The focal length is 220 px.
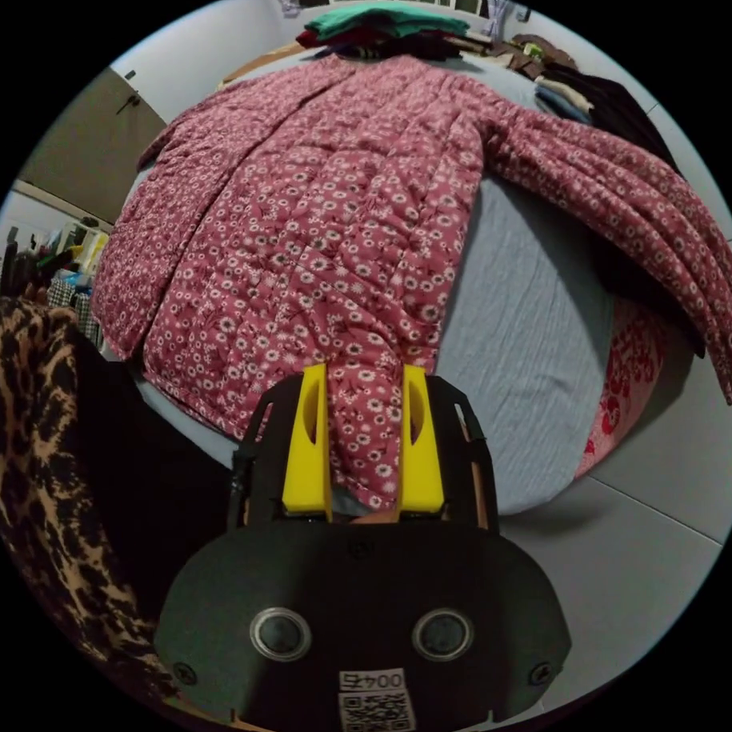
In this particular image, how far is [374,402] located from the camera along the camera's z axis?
14.6 cm

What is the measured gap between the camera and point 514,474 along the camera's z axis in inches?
6.86

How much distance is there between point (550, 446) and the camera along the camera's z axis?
0.173 metres

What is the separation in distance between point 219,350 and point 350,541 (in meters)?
0.174

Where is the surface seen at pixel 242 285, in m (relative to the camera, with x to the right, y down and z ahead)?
(-0.103, -0.069, 0.164)

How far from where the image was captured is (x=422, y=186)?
0.466ft

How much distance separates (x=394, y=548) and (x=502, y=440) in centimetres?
18.1

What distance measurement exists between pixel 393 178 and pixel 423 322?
0.126 metres

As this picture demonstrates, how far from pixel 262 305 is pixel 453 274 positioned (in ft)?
0.490

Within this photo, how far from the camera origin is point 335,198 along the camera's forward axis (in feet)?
0.516

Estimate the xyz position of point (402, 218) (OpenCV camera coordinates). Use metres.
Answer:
(0.028, -0.114, 0.150)

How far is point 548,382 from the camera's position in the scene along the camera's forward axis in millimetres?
175

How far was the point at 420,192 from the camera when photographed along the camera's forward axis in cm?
14.3

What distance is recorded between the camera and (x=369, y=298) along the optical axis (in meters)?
0.157

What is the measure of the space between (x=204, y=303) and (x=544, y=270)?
33.4 centimetres

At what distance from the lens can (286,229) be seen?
0.164m

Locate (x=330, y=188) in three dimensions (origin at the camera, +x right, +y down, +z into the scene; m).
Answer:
(-0.031, -0.155, 0.158)

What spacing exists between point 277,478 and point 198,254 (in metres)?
0.226
